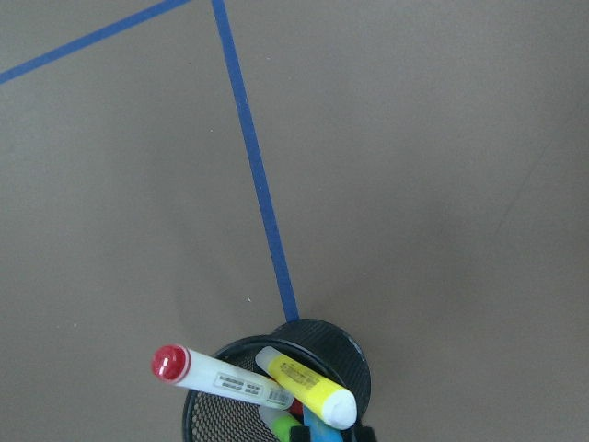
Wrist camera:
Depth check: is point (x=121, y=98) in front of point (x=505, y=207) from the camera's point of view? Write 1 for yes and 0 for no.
0
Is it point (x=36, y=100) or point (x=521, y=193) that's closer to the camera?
point (x=521, y=193)
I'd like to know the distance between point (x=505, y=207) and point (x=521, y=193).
1.3 centimeters
